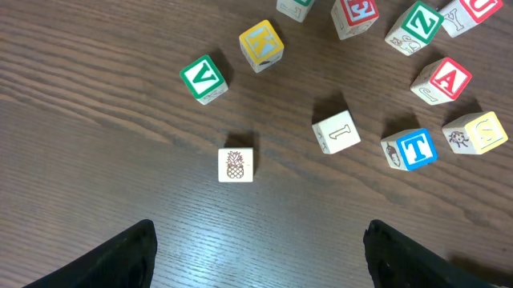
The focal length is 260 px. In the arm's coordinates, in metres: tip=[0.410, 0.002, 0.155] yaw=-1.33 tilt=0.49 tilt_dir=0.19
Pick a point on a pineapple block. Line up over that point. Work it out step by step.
Pineapple block: at (234, 157)
Where the gripper would land: (253, 183)
Error right in the image ≈ -0.016 m
Error up in the image ≈ 0.027 m
Image right, in the arm's axes = (cos(yaw), sin(yaw)) = (cos(-1.33), sin(-1.33)) = (0.238, -0.971)
Image up, in the arm's axes = (-sin(yaw), cos(yaw)) = (0.971, 0.238)
Move = error right × image right + error up × image up = -0.016 × (0.238, -0.971) + 0.027 × (0.971, 0.238) = (0.022, 0.022) m
New position = tip + move = (0.410, 0.002) + (0.022, 0.022) = (0.432, 0.024) m
Length of the move = √(0.022² + 0.022²) = 0.031 m
Lined up before moving (within 0.02 m)? 0.031 ≥ 0.02, so no
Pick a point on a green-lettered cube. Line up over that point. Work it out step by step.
Green-lettered cube: at (202, 76)
Where the gripper would land: (253, 183)
Error right in the image ≈ -0.045 m
Error up in the image ≈ 0.098 m
Image right, in the arm's axes = (cos(yaw), sin(yaw)) = (cos(-1.33), sin(-1.33)) = (0.238, -0.971)
Image up, in the arm's axes = (-sin(yaw), cos(yaw)) = (0.971, 0.238)
Move = error right × image right + error up × image up = -0.045 × (0.238, -0.971) + 0.098 × (0.971, 0.238) = (0.084, 0.067) m
New position = tip + move = (0.410, 0.002) + (0.084, 0.067) = (0.494, 0.069) m
Length of the move = √(0.084² + 0.067²) = 0.107 m
Lined up before moving (within 0.02 m)? 0.107 ≥ 0.02, so no
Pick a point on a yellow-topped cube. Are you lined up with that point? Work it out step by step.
Yellow-topped cube: at (474, 133)
Where the gripper would land: (253, 183)
Error right in the image ≈ 0.196 m
Error up in the image ≈ 0.050 m
Image right, in the arm's axes = (cos(yaw), sin(yaw)) = (cos(-1.33), sin(-1.33)) = (0.238, -0.971)
Image up, in the arm's axes = (-sin(yaw), cos(yaw)) = (0.971, 0.238)
Move = error right × image right + error up × image up = 0.196 × (0.238, -0.971) + 0.050 × (0.971, 0.238) = (0.095, -0.178) m
New position = tip + move = (0.410, 0.002) + (0.095, -0.178) = (0.505, -0.176) m
Length of the move = √(0.095² + (-0.178)²) = 0.202 m
Lined up (within 0.02 m)? 0.202 ≥ 0.02, so no
